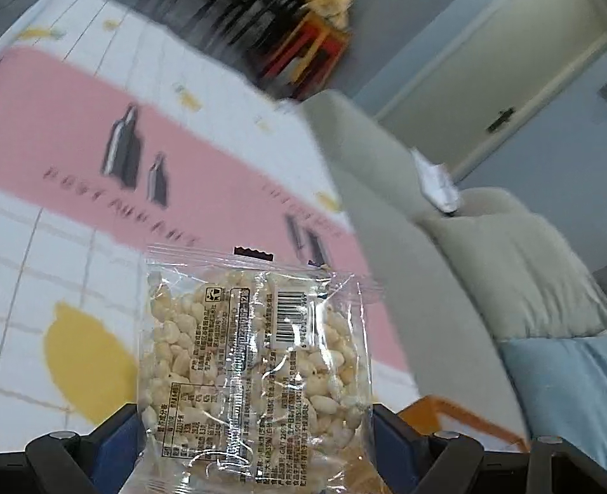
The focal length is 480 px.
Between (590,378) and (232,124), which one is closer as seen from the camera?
(232,124)

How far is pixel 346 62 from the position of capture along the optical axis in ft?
9.266

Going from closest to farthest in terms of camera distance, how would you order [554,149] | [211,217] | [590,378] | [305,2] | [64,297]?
1. [64,297]
2. [211,217]
3. [590,378]
4. [554,149]
5. [305,2]

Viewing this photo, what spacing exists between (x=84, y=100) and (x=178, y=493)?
49.9 cm

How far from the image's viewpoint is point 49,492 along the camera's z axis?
0.211 ft

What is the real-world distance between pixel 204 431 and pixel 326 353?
1.66 inches

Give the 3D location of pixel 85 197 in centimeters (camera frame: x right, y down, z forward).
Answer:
(-19.0, -4.7, 38.6)

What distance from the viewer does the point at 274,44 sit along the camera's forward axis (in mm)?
3015

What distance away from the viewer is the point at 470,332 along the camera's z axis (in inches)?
36.62

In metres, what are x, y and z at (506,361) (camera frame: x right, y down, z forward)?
(0.454, 0.239, 0.957)

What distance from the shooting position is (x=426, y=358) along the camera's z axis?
0.705 meters

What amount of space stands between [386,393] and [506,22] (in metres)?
2.710

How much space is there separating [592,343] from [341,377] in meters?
1.136

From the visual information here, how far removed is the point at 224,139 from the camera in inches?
27.69

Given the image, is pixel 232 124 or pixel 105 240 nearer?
pixel 105 240

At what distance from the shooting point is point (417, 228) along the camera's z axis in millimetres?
1199

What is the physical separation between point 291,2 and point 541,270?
2.724 metres

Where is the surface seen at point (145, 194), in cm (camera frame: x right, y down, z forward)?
(-15.7, -5.5, 45.5)

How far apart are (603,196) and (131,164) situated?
61.19 inches

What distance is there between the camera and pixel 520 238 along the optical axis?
1.202 metres

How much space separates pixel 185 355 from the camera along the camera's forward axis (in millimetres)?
127

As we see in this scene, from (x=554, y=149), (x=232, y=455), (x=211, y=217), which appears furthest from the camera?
(x=554, y=149)

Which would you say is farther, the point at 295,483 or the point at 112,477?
the point at 295,483
